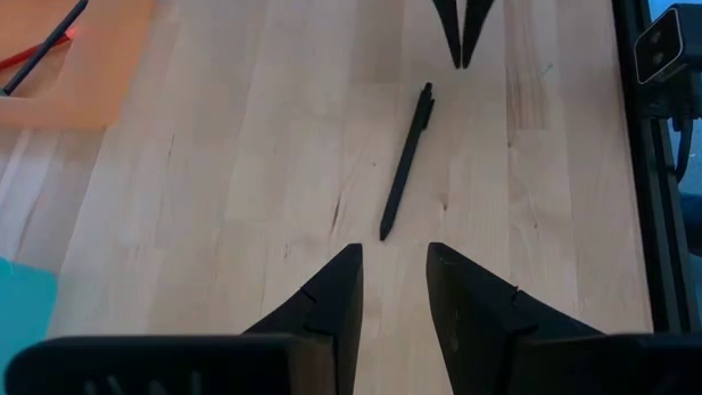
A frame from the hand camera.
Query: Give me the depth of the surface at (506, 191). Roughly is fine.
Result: 29 cm
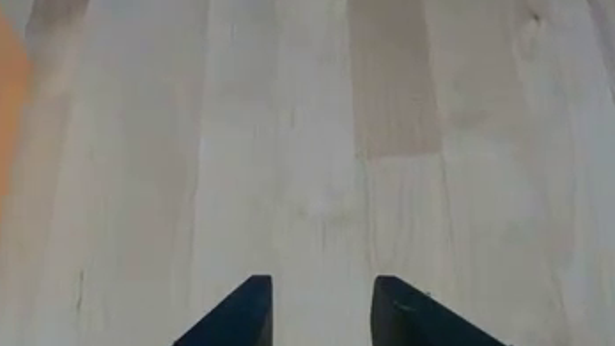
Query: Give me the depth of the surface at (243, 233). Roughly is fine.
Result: 32 cm
